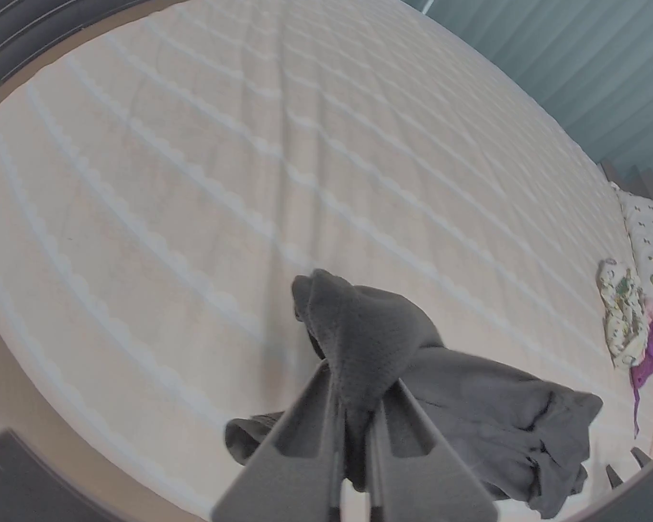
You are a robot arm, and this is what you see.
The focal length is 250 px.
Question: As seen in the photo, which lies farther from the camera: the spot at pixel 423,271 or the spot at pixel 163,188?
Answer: The spot at pixel 423,271 is the farther one.

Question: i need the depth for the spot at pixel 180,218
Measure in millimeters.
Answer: The depth is 214 mm.

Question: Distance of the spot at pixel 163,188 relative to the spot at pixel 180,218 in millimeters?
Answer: Estimated: 39 mm.

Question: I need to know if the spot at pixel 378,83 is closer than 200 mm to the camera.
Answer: no

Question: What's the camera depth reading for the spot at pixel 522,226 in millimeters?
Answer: Estimated at 355 mm.

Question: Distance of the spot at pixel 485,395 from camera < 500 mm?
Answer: yes

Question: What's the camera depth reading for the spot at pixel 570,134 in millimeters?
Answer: 918 mm from the camera.

